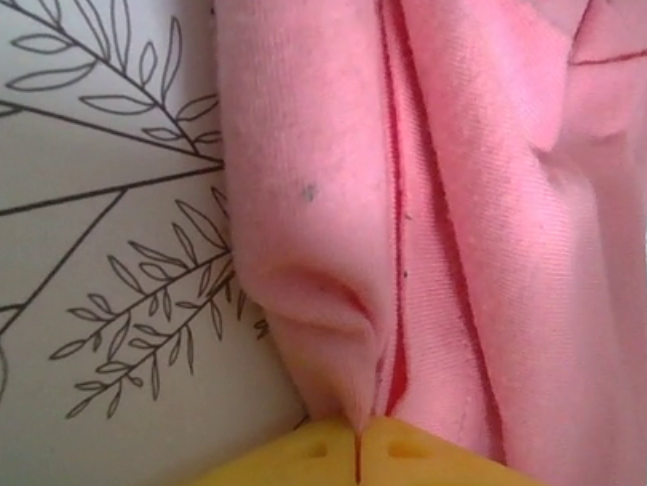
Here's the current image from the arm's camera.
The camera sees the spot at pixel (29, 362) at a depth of 2.5 inches.
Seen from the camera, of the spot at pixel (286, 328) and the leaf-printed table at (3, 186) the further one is the spot at pixel (286, 328).
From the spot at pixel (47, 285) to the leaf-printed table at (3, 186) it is 0.4 inches.
